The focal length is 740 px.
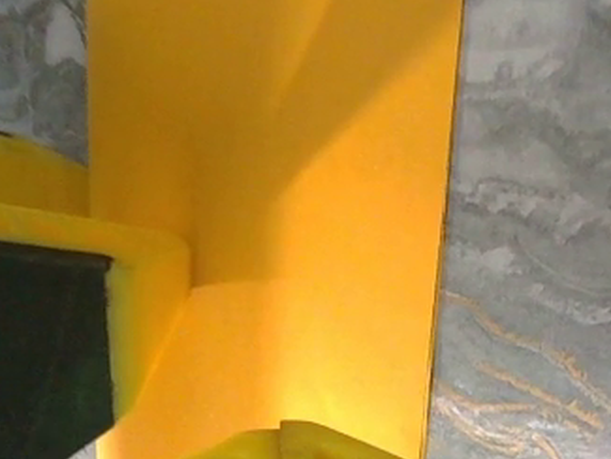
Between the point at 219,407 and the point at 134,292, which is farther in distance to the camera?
the point at 219,407

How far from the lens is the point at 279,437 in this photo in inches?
3.48

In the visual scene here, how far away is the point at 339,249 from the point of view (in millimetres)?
152

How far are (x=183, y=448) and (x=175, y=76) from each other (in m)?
0.10

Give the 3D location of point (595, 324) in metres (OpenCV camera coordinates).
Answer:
(0.046, 0.015, 0.120)

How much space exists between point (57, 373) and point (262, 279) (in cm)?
5.1

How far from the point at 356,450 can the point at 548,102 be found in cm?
6.5

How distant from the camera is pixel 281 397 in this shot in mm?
171

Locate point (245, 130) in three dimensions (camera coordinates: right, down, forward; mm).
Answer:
(-13, -22, 162)

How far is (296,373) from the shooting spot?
16.7 centimetres

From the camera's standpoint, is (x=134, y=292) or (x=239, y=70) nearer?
(x=134, y=292)

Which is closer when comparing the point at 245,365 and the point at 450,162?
the point at 450,162

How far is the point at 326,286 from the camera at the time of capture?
0.16 m

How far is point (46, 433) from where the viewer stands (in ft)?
0.45

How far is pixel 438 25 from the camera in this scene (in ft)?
0.42

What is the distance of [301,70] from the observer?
14.9 centimetres

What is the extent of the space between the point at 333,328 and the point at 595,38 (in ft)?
0.25

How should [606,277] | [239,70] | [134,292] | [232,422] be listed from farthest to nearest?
[232,422]
[239,70]
[134,292]
[606,277]

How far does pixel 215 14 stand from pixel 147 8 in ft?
0.08

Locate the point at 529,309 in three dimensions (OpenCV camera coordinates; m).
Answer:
(0.038, 0.013, 0.128)

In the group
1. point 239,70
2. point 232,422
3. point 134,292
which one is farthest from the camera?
point 232,422

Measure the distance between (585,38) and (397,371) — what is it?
0.07 m

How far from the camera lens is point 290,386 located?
16.9cm
